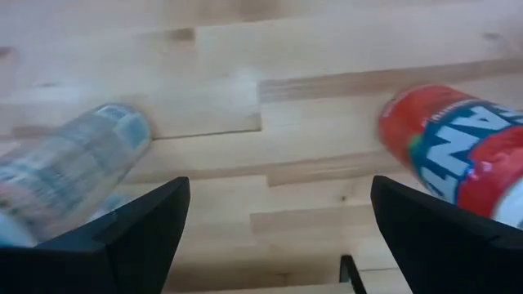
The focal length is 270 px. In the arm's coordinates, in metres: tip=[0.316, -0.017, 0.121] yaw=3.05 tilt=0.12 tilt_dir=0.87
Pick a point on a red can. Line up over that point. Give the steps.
Red can: at (451, 133)
Where the gripper would land: (281, 102)
Gap right in the picture ≈ 0.094 m
Gap up in the picture ≈ 0.008 m (as if seen from straight overhead; perspective puts the point's pixel below the landing spot)
Picture right, in the arm's axes = (cos(yaw), sin(yaw)) = (cos(3.05), sin(3.05)) = (-0.996, 0.091)
Picture up, in the arm's axes = (-sin(yaw), cos(yaw)) = (-0.091, -0.996)
Move = gap right × picture right + gap up × picture up = 0.094 × (-0.996, 0.091) + 0.008 × (-0.091, -0.996) = (-0.094, 0.001) m
Target = tip + move = (0.316, -0.017) + (-0.094, 0.001) = (0.222, -0.016) m
Distance to move = √((-0.094)² + 0.001²) = 0.094 m
Lined up already (within 0.02 m)? 0.094 ≥ 0.02, so no
